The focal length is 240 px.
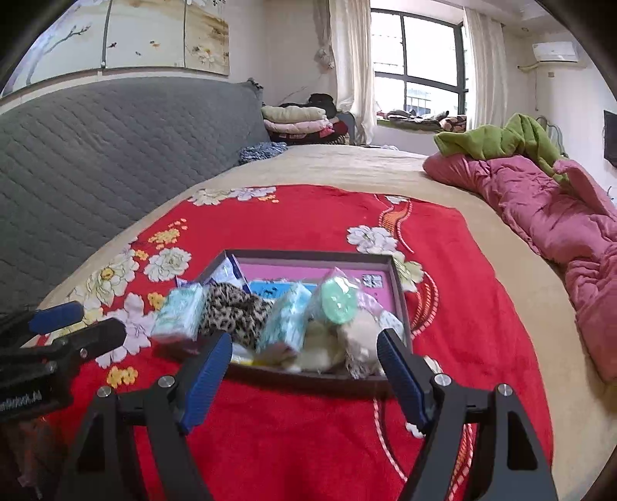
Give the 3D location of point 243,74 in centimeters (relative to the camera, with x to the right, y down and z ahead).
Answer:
(-55.0, -171.8, 150.3)

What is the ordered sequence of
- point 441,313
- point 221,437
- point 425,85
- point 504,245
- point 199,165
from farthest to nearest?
point 425,85 > point 199,165 > point 504,245 > point 441,313 > point 221,437

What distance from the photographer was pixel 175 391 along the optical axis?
0.226 feet

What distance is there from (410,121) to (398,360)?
299.9 centimetres

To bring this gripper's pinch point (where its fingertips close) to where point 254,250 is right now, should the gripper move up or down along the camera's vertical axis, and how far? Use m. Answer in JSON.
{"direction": "up", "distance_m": 0.071}

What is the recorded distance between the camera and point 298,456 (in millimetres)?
170

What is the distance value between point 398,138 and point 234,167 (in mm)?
2142

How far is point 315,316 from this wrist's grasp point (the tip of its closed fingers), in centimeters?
8.7

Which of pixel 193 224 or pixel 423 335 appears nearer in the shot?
pixel 423 335

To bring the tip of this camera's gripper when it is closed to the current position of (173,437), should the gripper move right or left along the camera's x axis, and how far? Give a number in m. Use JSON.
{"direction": "left", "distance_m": 0.040}

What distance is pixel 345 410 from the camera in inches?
8.06

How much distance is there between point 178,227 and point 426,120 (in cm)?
289.4

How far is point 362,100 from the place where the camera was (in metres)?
2.05

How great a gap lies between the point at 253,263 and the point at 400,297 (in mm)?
264

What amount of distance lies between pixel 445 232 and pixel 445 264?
0.14 metres

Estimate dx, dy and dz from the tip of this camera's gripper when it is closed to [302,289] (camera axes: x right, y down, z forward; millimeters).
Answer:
(-5, -16, 125)

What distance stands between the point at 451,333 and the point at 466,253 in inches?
9.47

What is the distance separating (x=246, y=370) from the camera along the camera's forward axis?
0.733ft

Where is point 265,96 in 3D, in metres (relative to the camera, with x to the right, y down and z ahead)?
(-0.410, -1.752, 1.904)

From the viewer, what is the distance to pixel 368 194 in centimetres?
62.4

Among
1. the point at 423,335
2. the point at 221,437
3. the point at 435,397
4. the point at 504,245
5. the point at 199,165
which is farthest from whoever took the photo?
the point at 199,165

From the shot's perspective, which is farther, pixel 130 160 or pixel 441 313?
pixel 130 160

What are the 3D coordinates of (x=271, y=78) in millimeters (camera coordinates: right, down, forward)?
(-390, -2151, 1993)

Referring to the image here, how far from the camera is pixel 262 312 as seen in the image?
0.883 ft

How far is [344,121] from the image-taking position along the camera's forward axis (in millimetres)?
2158

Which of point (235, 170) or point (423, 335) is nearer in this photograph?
point (423, 335)

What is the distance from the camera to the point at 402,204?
1.965ft
